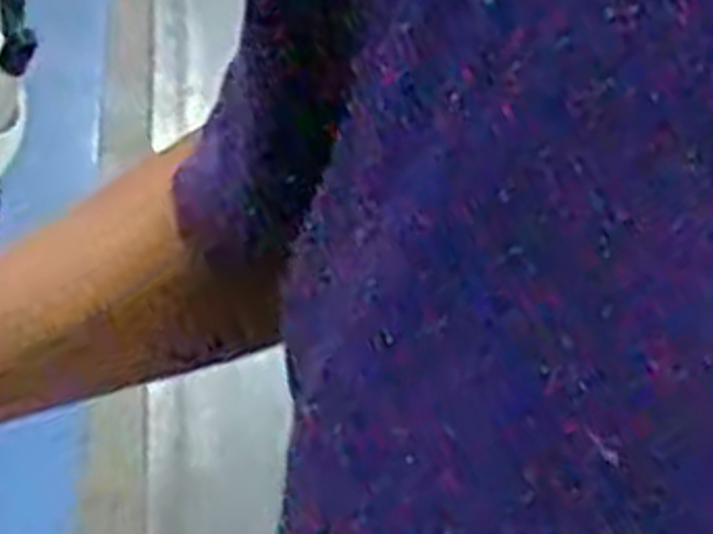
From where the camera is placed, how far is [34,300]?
402mm

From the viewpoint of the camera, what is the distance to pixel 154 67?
89.86 inches

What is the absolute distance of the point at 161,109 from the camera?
7.586 feet

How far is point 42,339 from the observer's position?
40.1 cm

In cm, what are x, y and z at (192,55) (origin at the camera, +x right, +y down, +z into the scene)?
(-26.0, -33.6, 234.1)

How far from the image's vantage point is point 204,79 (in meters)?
2.38

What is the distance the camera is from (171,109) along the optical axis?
2.32m

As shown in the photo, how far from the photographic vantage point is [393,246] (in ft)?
1.11

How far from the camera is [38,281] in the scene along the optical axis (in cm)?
40.8

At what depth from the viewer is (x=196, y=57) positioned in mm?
2346
